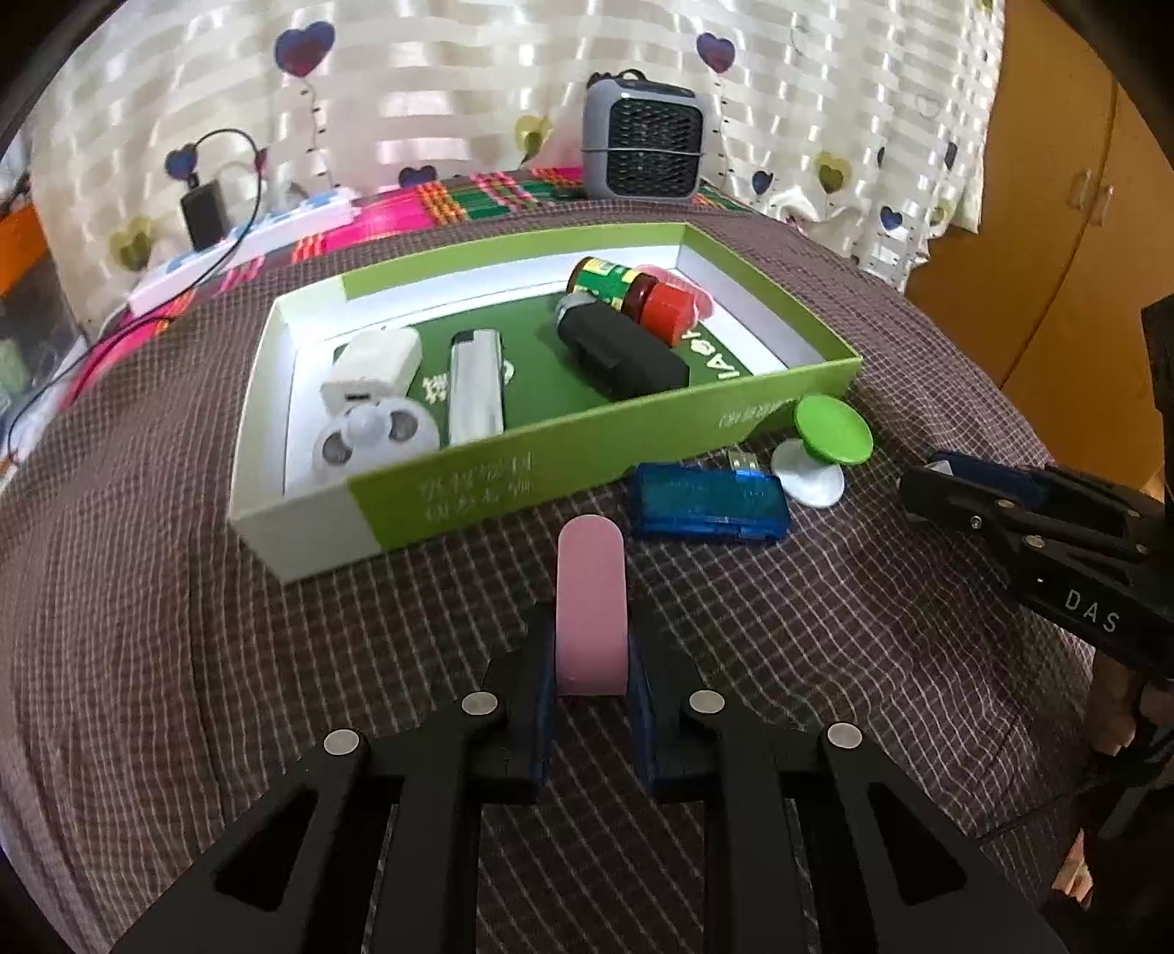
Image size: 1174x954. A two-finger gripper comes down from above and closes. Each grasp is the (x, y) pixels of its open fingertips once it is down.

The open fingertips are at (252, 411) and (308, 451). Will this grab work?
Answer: No

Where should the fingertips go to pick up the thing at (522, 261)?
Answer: [[230, 450], [329, 409]]

